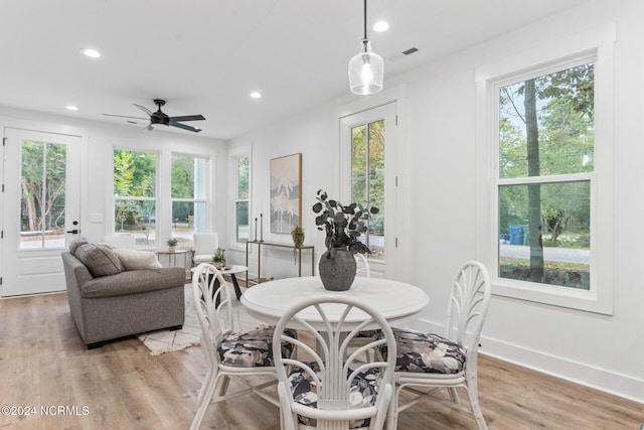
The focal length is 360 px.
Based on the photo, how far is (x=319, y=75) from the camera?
375cm

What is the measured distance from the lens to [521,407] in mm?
2121

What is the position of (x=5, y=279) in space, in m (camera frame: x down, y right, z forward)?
(0.89, -4.35, 4.90)

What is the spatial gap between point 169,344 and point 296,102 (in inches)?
126

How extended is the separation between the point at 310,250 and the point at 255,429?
9.66 ft

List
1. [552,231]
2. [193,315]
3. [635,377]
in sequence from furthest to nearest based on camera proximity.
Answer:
[193,315]
[552,231]
[635,377]

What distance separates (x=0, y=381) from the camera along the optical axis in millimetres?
2428

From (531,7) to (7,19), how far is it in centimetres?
386

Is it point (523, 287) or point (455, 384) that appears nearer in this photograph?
point (455, 384)

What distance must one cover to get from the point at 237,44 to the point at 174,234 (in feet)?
13.9

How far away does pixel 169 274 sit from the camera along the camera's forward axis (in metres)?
3.44

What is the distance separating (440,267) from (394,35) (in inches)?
80.1

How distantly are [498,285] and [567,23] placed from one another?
77.9 inches

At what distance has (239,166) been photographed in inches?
265

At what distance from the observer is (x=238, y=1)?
2.45 meters

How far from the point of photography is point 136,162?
602cm

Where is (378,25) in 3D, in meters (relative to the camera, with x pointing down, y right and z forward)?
(-1.44, 0.43, 2.72)

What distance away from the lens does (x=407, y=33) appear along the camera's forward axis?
112 inches

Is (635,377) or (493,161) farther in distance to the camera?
(493,161)

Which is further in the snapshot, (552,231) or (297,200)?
(297,200)

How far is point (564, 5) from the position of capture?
2.47 m

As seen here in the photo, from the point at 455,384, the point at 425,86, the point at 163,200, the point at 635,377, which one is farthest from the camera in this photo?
the point at 163,200

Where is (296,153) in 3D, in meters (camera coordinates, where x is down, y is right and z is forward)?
(-0.89, -0.37, 5.15)
